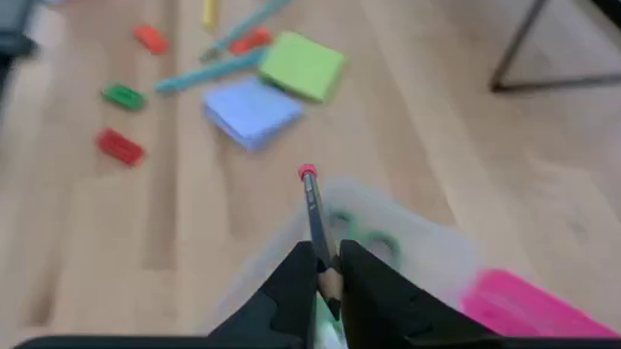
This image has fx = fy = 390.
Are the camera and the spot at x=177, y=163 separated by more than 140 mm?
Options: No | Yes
Yes
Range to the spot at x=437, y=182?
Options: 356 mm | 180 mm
356 mm
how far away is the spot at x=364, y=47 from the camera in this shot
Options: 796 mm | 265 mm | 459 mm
459 mm
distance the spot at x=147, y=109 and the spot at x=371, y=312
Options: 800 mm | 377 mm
377 mm
